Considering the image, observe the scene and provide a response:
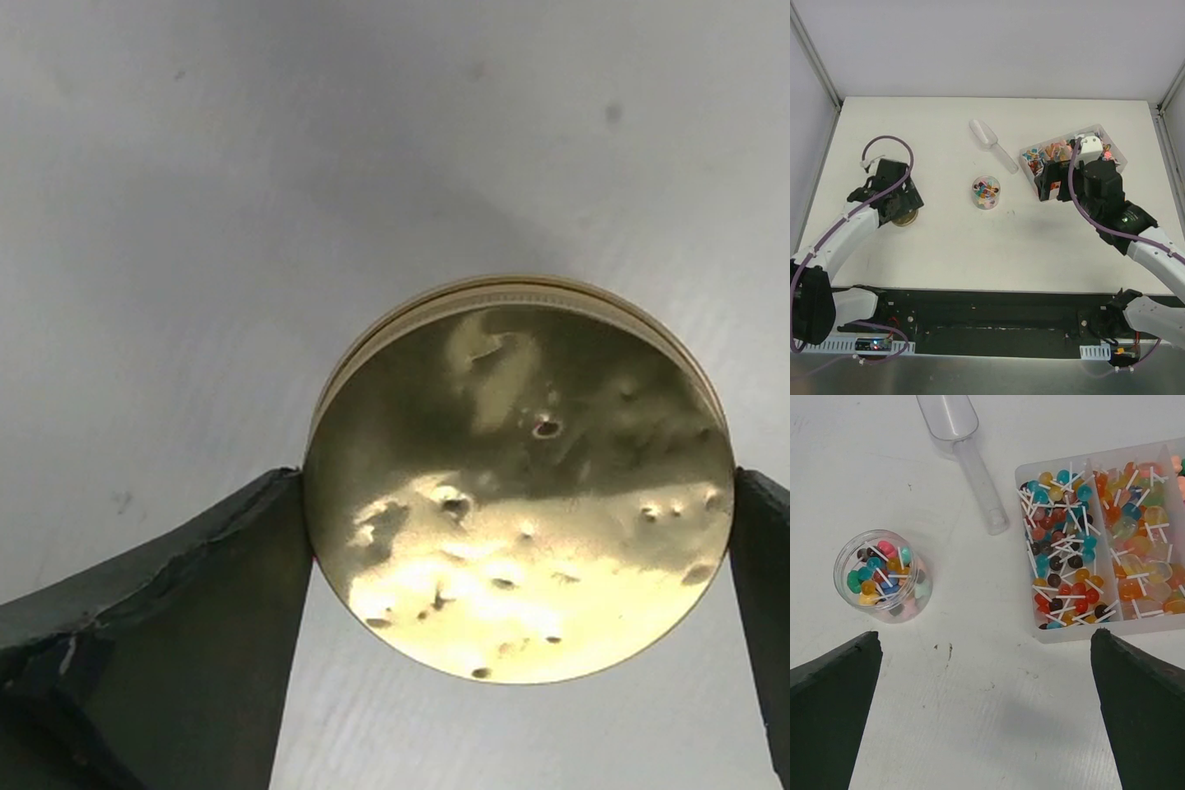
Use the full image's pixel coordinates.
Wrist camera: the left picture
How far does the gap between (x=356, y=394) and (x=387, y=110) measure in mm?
92

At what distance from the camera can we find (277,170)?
0.645ft

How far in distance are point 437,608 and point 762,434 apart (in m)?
0.122

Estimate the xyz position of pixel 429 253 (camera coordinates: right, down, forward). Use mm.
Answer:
(9, -37, 200)

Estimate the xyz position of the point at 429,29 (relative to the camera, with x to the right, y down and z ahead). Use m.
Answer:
(0.009, -0.089, 0.185)

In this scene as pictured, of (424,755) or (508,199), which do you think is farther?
(424,755)

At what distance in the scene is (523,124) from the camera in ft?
0.621

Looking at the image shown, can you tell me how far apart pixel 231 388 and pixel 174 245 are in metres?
0.039

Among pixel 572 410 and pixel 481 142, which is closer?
pixel 572 410

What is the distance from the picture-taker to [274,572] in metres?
0.126

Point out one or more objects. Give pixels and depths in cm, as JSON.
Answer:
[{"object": "round shiny gold lid", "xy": [515, 440], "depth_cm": 12.9}]

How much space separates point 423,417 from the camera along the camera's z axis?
0.428ft

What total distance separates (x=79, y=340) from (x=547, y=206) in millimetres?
126

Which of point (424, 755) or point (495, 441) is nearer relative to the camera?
point (495, 441)

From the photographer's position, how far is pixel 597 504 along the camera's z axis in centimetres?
13.1

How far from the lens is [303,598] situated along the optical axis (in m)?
0.141

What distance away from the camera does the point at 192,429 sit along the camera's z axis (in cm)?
21.7

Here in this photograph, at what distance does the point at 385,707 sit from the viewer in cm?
23.9
